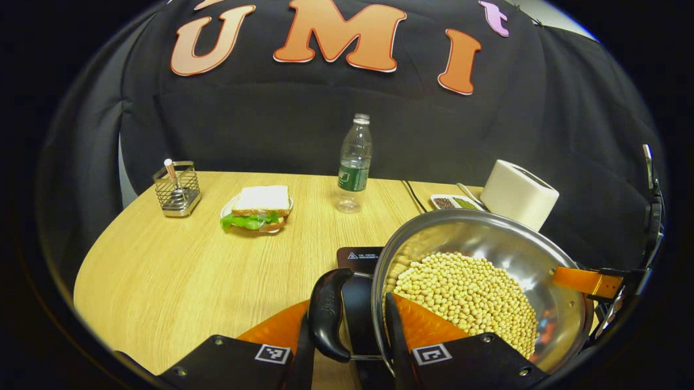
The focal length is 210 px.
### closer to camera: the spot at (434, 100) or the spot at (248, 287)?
the spot at (248, 287)

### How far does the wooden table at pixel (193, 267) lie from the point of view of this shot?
around 23.8 cm

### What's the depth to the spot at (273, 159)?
around 61.8 cm

